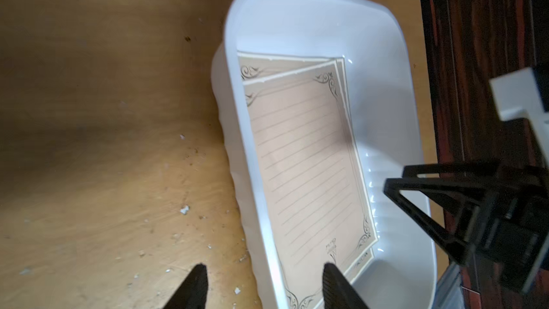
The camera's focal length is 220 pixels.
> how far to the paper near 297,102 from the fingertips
approximately 18.7cm
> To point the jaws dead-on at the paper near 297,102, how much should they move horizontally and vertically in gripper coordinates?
right: 4.2cm, then up: 2.1cm
